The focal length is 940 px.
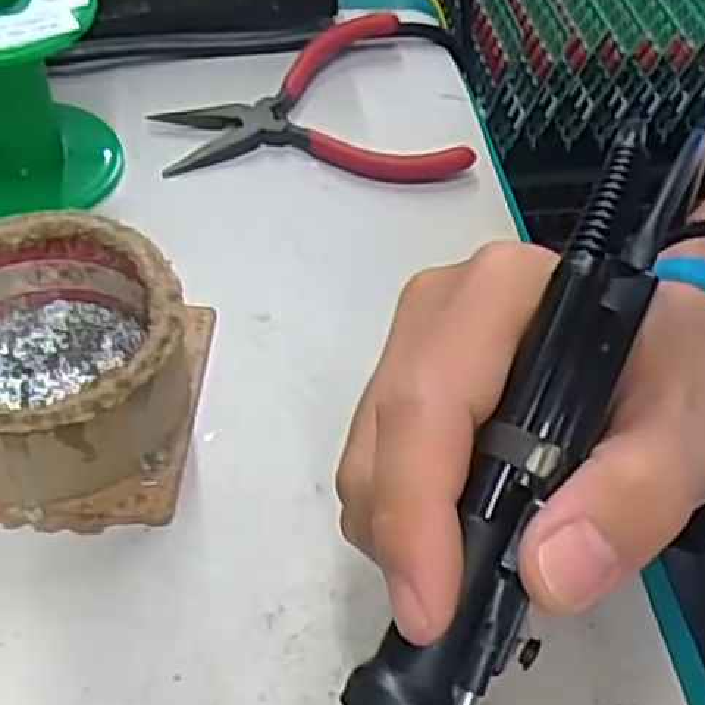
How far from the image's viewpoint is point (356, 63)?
43.1 cm

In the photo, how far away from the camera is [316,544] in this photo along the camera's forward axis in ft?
0.924

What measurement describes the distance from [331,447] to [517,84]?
1.782 feet

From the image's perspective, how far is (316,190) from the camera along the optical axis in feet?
1.254

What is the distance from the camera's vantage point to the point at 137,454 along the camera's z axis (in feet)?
0.936

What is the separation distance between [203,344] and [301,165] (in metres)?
0.102

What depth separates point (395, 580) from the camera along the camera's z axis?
0.585 ft

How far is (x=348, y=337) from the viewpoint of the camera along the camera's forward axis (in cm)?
33.3

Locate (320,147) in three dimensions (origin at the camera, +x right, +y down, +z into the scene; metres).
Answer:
(-0.013, -0.084, 0.390)

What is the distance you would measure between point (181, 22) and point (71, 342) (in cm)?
18.1

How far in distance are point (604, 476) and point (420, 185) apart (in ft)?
0.756

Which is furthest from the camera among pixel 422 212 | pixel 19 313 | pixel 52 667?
pixel 422 212

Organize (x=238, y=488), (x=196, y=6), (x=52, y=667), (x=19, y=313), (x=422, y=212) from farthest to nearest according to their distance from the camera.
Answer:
(x=196, y=6), (x=422, y=212), (x=19, y=313), (x=238, y=488), (x=52, y=667)

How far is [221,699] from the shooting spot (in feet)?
0.823

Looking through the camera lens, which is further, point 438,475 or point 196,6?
point 196,6

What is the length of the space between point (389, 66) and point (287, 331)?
0.167m

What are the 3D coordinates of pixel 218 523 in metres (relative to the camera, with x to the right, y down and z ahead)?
(-0.040, 0.052, 0.285)

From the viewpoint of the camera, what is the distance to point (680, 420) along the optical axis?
0.194 meters

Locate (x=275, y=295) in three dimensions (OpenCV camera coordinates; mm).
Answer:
(-28, -20, 344)

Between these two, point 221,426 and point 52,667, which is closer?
point 52,667

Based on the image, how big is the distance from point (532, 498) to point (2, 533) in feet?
0.550

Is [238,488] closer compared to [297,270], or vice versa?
[238,488]

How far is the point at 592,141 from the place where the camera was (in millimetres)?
819
